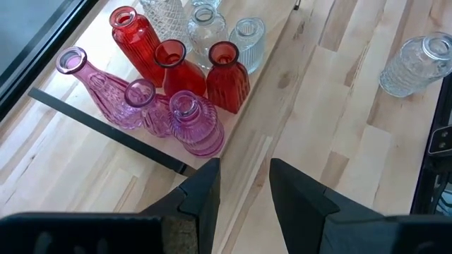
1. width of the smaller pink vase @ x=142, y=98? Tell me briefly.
roughly 41 millimeters
